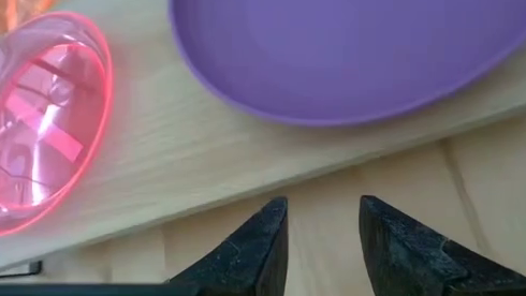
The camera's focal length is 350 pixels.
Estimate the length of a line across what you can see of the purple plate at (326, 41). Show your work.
True size ≈ 15.5 cm
Edges: (178, 42), (522, 42)
Size in pixels = 522 − 178 = 344 px
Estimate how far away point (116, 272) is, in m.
0.244
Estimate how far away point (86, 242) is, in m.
0.213
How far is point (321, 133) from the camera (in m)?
0.173
